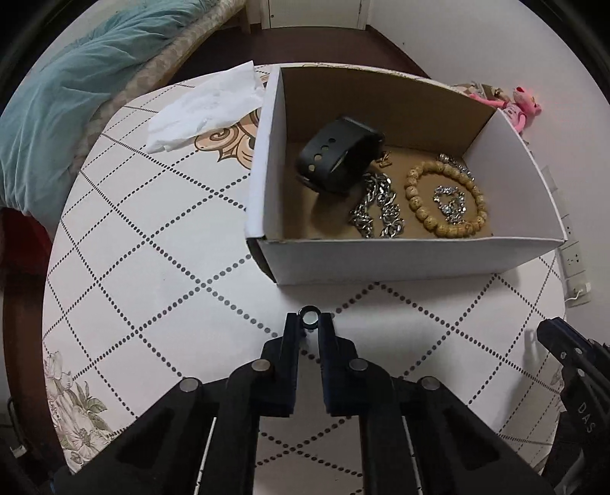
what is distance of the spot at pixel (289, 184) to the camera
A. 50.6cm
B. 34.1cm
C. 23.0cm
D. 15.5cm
D.
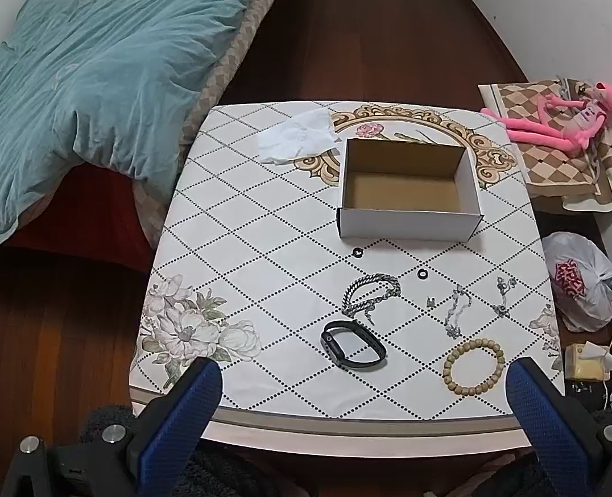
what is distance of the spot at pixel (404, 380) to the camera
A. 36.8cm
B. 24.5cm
A.
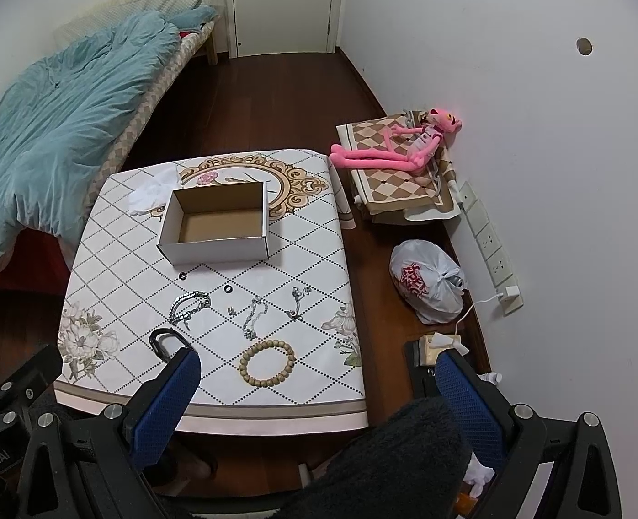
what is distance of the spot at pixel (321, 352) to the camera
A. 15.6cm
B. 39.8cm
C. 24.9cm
B.
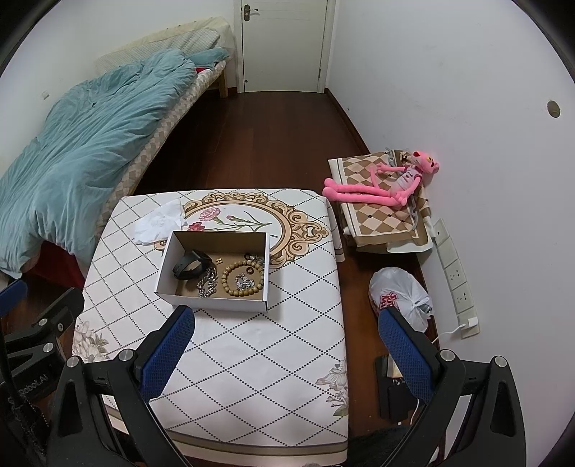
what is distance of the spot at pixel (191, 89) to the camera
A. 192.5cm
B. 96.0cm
B.
